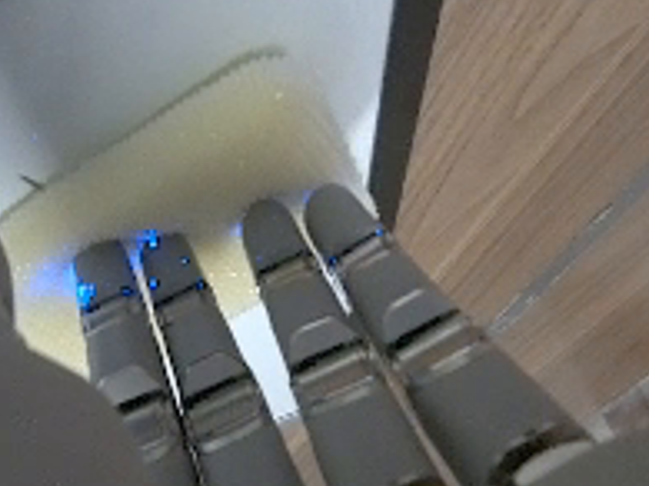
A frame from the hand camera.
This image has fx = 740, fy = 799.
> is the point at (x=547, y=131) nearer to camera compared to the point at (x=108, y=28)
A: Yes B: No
B
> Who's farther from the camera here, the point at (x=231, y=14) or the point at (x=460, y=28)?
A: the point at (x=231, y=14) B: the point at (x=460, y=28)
B
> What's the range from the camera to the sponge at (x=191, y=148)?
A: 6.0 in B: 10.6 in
A
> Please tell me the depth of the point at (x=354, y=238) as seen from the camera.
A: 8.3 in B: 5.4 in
B
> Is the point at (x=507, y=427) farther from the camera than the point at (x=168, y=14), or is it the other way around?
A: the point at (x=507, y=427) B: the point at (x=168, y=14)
B
